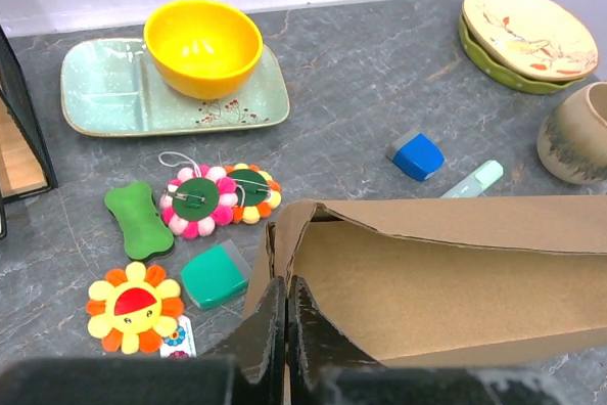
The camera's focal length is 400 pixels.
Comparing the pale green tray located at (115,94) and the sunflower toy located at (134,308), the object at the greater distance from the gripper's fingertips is the pale green tray.
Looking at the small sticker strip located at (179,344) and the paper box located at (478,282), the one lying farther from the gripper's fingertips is the small sticker strip.
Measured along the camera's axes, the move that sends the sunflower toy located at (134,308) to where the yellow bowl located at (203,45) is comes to 0.03 m right, 0.25 m up and 0.12 m forward.
